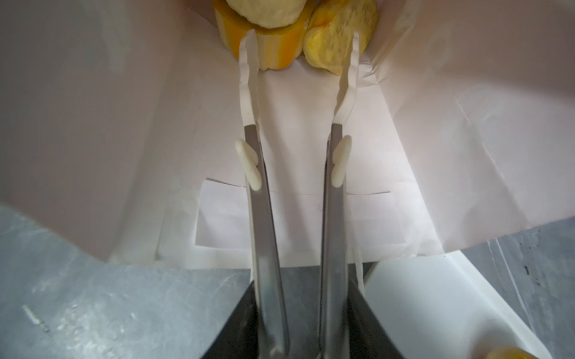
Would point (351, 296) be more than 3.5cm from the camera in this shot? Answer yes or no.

yes

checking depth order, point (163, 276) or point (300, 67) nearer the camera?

point (163, 276)

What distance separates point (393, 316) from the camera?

17.1cm

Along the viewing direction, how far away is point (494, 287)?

22.3cm

